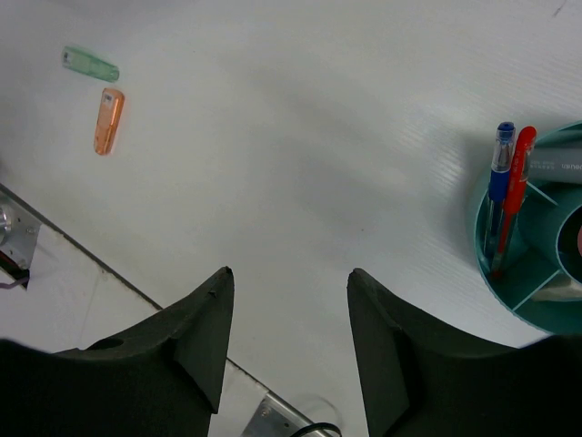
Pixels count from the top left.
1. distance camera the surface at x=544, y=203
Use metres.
0.247 m
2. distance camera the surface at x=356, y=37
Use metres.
0.344 m
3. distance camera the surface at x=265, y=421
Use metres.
0.432 m
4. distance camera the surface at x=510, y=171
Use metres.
0.223 m
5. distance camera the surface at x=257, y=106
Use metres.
0.389 m
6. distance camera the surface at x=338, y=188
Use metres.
0.375 m
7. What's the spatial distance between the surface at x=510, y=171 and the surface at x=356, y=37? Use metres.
0.205 m
